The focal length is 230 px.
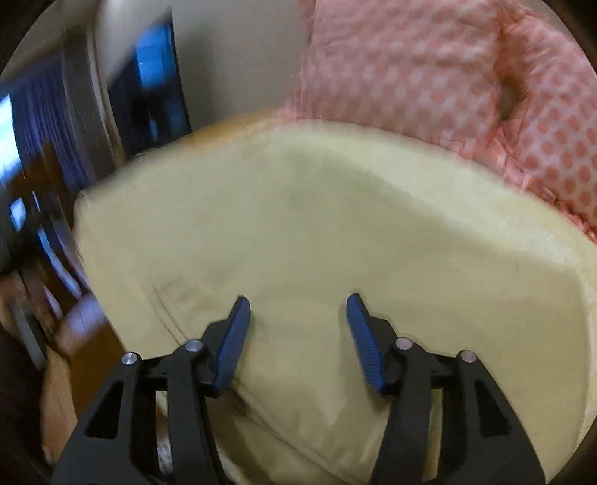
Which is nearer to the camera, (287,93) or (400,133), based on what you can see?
(400,133)

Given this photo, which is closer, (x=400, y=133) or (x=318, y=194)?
(x=318, y=194)

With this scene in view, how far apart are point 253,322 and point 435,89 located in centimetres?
42.0

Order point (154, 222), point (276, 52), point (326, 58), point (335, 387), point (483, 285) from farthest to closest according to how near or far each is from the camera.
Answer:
point (276, 52) → point (326, 58) → point (154, 222) → point (483, 285) → point (335, 387)

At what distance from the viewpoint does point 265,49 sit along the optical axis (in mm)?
515

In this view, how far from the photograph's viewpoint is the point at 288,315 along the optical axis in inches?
4.84

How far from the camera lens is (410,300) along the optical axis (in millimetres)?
120

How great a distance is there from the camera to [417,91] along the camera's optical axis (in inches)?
11.32

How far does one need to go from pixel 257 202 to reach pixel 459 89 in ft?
1.236

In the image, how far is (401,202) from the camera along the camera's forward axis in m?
0.194

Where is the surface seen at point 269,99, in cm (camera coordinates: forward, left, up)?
(62.9, 9.1, 46.0)

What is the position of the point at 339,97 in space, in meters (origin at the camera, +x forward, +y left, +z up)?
(0.377, -0.079, 0.282)

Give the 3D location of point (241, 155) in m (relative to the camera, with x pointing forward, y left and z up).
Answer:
(0.327, 0.086, 0.135)

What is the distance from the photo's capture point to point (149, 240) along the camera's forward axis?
189 millimetres

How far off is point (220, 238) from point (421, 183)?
0.213m

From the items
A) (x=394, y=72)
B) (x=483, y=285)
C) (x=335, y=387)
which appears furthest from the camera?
(x=394, y=72)

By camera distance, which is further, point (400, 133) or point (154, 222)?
point (400, 133)

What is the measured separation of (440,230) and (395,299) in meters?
0.086

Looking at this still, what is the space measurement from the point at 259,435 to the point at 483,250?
19.7 centimetres

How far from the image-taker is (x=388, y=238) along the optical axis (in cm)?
16.1

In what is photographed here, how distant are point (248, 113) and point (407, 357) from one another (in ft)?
2.779

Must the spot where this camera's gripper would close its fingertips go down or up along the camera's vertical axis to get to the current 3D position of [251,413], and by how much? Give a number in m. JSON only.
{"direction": "down", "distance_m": 0.041}

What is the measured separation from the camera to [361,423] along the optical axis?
0.250 ft

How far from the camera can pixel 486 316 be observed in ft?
0.337

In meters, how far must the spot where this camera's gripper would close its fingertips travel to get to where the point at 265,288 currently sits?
0.025

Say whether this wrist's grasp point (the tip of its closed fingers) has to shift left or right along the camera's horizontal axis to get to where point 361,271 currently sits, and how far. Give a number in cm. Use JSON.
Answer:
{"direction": "right", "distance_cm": 3.8}

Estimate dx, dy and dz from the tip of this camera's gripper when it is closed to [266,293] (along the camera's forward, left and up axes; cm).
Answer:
(0.6, 2.0, 0.6)
